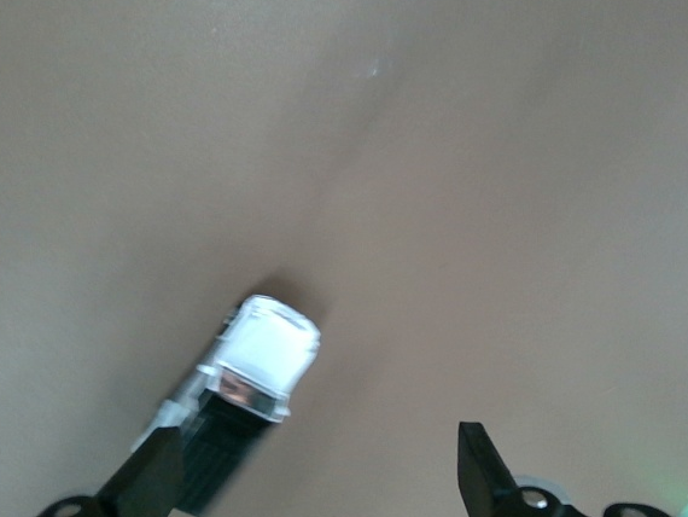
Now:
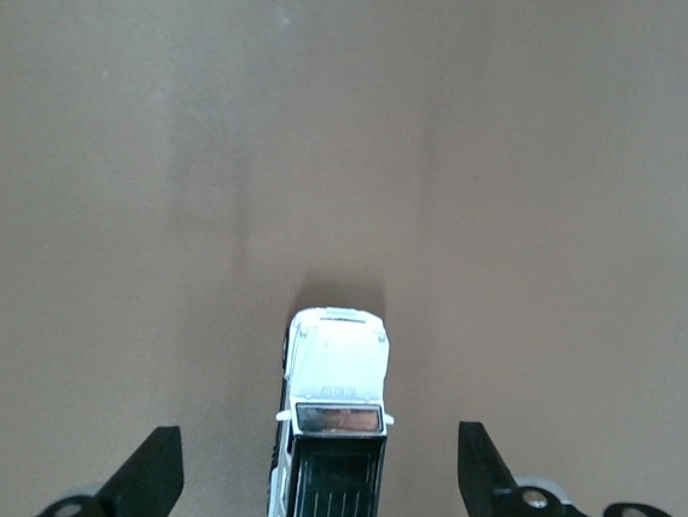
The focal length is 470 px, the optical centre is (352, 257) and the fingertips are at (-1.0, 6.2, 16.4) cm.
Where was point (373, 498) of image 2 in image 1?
[236, 463]
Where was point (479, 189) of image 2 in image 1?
[440, 274]
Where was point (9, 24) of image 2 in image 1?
out of view
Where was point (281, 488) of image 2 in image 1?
[174, 422]
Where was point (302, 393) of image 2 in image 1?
[231, 360]
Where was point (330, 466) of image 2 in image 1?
[222, 425]
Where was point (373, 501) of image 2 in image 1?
[235, 466]
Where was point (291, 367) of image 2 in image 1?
[233, 336]
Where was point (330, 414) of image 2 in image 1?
[242, 387]
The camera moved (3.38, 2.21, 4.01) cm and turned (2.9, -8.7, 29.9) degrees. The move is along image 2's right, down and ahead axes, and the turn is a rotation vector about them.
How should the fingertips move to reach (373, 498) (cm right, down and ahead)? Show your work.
Match in image 1: (236, 463)
Lens distortion: small
Without the rotation = (236, 463) rotated by (-2.9, 8.7, -29.9) degrees = (430, 502)
Parallax in x = 430 - 373 = 57 px
Pixels from centre = 430 - 352 = 78 px
Depth = (focal length · move right - pixels from centre · move ahead) / parallax = (470 · 3.38 - 78 · 4.01) / 57 = (1588.6 - 312.78) / 57 = 1275.82 / 57 = 22.4 cm
Right of the camera = (x - centre x) · depth / focal length = (373 - 352) · 22.4 / 470 = 1.0 cm
Down from the camera = (y - centre y) · depth / focal length = (498 - 257) · 22.4 / 470 = 11.5 cm
From the fingertips = (right, down, depth) - fingertips = (1.0, 11.5, 22.4) - (-1.0, 6.2, 16.4) = (2.0, 5.3, 6.0) cm
Between the fingers? no
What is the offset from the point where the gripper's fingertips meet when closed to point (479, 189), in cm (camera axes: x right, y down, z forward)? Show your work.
Match in image 1: (440, 274)
Lens distortion: small
Without the rotation = (440, 274) rotated by (-2.9, 8.7, -29.9) degrees = (516, 231)
Parallax in y = 231 - 189 = 42 px
Pixels from centre = 231 - 257 = -26 px
Depth = (focal length · move down - pixels from centre · move ahead) / parallax = (470 · 2.21 - (-26) · 4.01) / 42 = (1038.7 - (-104.26)) / 42 = 1142.96 / 42 = 27.2 cm
Right of the camera = (x - centre x) · depth / focal length = (479 - 352) · 27.2 / 470 = 7.3 cm
Down from the camera = (y - centre y) · depth / focal length = (189 - 257) · 27.2 / 470 = -3.9 cm
From the fingertips = (right, down, depth) - fingertips = (7.3, -3.9, 27.2) - (-1.0, 6.2, 16.4) = (8.3, -10.1, 10.8) cm
Between the fingers? no
